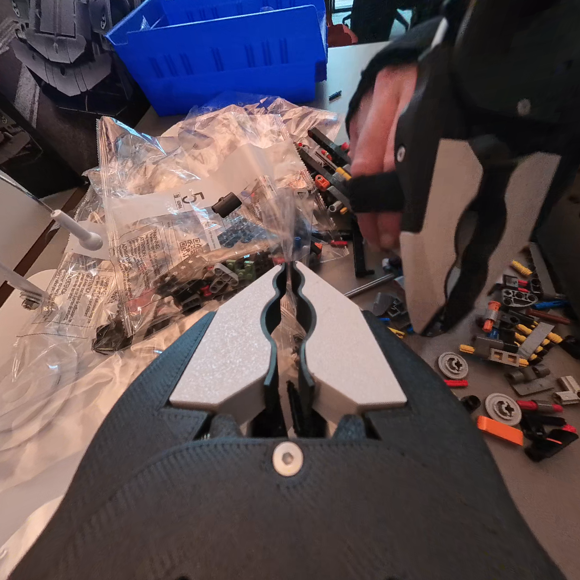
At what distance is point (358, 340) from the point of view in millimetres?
82

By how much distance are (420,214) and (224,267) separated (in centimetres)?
14.2

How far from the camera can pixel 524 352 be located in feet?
0.547

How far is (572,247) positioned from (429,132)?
7.06 inches

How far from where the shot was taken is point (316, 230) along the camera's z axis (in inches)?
9.14

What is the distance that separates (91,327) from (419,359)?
24.5cm

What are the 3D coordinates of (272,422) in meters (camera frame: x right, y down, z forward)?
(-0.012, 0.090, 0.166)

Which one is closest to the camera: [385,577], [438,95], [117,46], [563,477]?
[385,577]

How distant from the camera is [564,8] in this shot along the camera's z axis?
0.094 metres

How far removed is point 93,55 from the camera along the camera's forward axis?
0.333 metres

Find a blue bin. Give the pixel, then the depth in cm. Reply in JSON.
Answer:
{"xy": [226, 53], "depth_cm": 32.9}

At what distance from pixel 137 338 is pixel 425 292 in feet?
0.659

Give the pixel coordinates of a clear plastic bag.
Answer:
(282,219)

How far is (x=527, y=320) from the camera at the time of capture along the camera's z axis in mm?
179

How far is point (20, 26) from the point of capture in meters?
0.256

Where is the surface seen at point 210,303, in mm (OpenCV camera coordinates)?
(-65, 11, 198)

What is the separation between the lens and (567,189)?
21.0 cm

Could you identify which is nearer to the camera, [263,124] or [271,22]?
[263,124]

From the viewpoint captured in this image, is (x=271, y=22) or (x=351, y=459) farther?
(x=271, y=22)
